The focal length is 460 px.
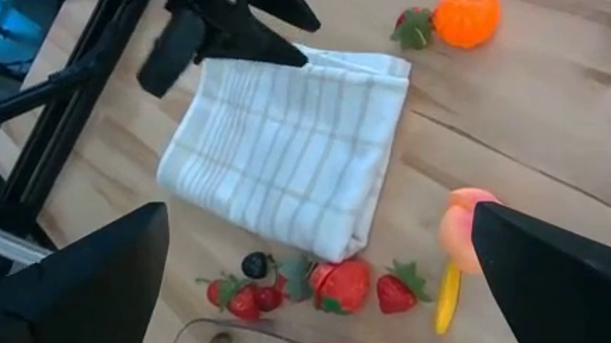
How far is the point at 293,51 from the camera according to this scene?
319mm

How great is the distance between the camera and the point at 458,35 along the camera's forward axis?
365 millimetres

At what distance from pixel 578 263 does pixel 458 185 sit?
0.31 meters

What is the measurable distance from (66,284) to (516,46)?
15.16 inches

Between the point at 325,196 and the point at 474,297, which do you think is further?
the point at 325,196

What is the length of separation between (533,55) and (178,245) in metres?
0.39

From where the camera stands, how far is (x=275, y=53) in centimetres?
31.5

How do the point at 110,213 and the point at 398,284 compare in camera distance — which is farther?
the point at 110,213

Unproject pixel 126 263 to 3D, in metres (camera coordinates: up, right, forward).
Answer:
(-0.017, -0.032, 0.082)

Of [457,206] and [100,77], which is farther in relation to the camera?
[100,77]

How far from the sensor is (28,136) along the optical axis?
2.182ft

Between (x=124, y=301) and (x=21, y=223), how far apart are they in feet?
2.13

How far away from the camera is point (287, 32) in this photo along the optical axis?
47.9 centimetres

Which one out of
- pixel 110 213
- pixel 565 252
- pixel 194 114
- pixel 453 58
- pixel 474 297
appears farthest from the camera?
pixel 110 213

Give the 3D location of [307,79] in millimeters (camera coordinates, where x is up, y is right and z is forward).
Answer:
(85, 2, 415)

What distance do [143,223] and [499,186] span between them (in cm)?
32.6

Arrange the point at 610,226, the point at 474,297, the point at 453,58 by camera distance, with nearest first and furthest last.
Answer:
1. the point at 610,226
2. the point at 474,297
3. the point at 453,58

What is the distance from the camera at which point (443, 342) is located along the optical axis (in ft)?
1.19

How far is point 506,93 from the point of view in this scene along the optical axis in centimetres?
36.8

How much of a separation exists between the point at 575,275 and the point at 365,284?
31.0cm

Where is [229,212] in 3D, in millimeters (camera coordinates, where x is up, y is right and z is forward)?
(-39, -75, 448)

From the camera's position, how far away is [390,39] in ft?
1.38

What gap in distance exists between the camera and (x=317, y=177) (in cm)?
40.2
